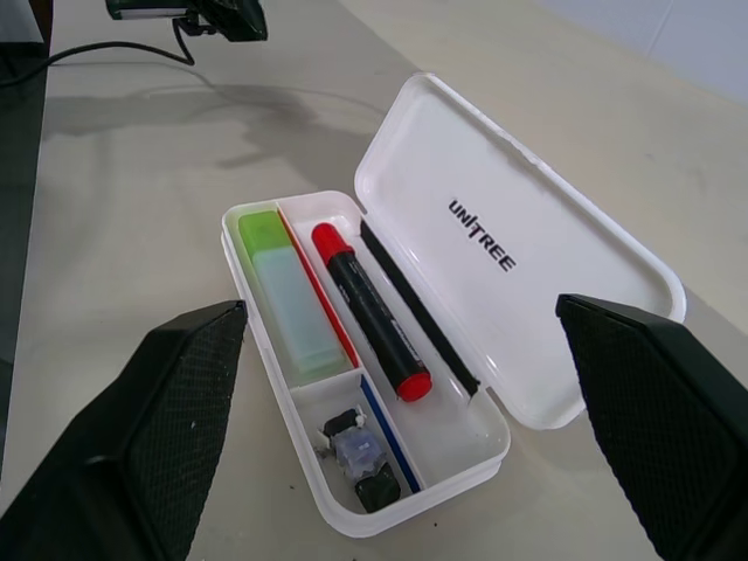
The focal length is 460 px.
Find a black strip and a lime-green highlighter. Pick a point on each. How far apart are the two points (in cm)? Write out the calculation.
Black strip: at (429, 326), depth ~ 25.7 cm
Lime-green highlighter: at (316, 351), depth ~ 23.9 cm
Gap in the image plane ~ 6.2 cm
Depth gap = 25.7 - 23.9 = 1.8 cm
Total distance = sqrt(gap in the image plane**2 + depth gap**2) = sqrt(6.2**2 + 1.8**2) = 6.5 cm
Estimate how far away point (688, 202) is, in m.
0.406
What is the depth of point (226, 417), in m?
0.088
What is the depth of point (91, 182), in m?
0.324
